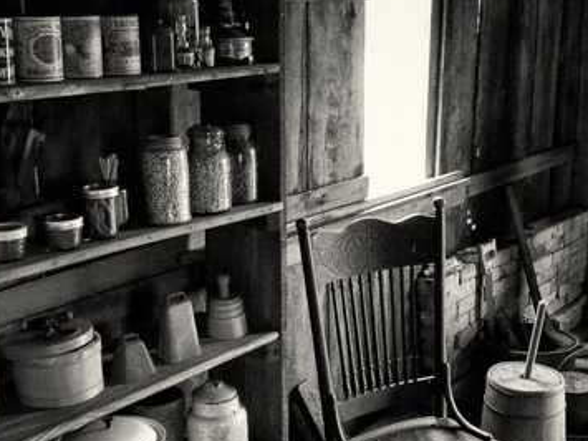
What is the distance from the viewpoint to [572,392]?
12.2ft

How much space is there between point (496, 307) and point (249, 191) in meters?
2.05

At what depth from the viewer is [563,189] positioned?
499cm

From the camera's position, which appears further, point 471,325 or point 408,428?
point 471,325

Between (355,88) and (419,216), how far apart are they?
610 millimetres

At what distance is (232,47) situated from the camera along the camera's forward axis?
7.83 ft

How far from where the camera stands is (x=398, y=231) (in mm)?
2836

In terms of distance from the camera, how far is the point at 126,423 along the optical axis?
240 centimetres

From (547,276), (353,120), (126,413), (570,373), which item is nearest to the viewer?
(126,413)

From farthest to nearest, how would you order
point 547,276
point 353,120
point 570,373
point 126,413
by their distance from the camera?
point 547,276 → point 570,373 → point 353,120 → point 126,413

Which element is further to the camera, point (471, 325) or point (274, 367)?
point (471, 325)

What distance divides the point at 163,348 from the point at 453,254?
5.97 ft

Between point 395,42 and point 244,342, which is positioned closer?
point 244,342

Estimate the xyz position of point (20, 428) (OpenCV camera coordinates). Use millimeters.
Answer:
(-637, 486, 2124)

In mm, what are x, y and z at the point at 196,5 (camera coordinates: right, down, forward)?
(-247, -542, 2307)

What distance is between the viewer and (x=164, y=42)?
2.24 m

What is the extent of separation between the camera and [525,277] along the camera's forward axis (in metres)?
4.36

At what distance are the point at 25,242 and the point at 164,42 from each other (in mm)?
590

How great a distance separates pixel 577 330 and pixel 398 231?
263cm

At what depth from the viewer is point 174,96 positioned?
8.42 ft

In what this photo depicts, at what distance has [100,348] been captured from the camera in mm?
2285

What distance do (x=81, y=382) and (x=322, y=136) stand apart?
4.18ft

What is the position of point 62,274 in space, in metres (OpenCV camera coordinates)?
(-0.61, 0.14, 2.41)
